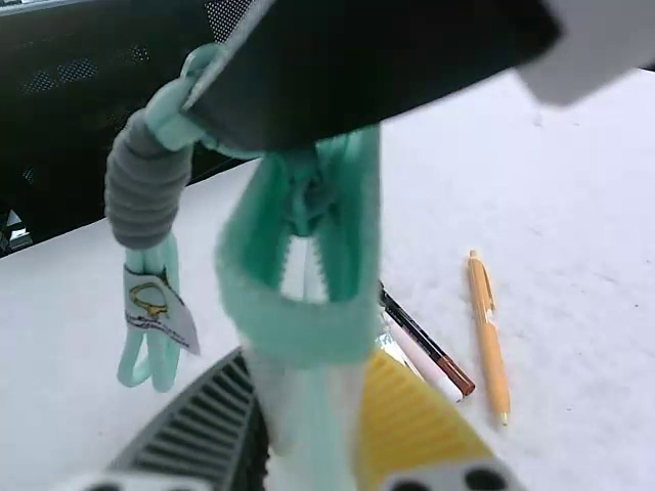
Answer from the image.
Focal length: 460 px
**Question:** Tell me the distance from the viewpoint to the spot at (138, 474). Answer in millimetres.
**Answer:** 82

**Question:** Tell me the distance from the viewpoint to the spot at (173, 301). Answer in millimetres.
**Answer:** 198

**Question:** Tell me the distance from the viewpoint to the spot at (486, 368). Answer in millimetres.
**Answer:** 285

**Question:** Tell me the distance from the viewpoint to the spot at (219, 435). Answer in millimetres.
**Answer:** 92

